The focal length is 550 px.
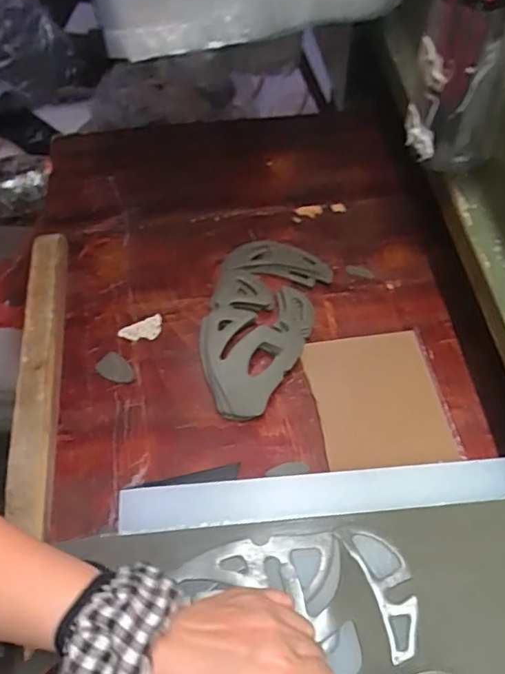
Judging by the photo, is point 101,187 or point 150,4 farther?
point 101,187

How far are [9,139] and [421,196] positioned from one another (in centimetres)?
80.9

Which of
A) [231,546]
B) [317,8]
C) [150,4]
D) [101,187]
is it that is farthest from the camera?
[101,187]

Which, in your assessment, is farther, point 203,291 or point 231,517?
point 203,291

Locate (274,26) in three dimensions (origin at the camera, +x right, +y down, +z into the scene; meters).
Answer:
(0.020, -0.266, 0.544)

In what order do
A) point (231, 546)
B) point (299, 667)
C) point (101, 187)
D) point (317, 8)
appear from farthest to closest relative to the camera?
point (101, 187), point (317, 8), point (231, 546), point (299, 667)

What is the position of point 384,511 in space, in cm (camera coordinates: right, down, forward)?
(10.0, 13.4, 39.9)

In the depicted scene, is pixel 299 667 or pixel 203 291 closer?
pixel 299 667

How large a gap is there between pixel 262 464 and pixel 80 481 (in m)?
0.161

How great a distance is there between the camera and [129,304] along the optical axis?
59.2 centimetres

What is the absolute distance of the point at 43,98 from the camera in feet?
3.730

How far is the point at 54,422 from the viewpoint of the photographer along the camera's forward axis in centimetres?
49.3

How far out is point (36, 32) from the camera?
1098 mm

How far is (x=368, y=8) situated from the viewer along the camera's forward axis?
0.573 m

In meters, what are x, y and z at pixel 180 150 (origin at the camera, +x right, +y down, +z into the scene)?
(-0.088, -0.221, 0.733)

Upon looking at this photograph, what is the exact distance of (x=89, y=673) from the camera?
270 millimetres

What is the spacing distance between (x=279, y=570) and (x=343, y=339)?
255 millimetres

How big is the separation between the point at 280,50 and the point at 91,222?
369mm

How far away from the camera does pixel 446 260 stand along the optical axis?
615 mm

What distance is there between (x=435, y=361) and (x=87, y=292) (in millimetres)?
367

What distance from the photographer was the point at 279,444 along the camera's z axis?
48.9 cm

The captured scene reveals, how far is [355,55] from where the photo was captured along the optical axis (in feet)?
2.690

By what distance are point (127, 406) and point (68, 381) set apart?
6.6cm
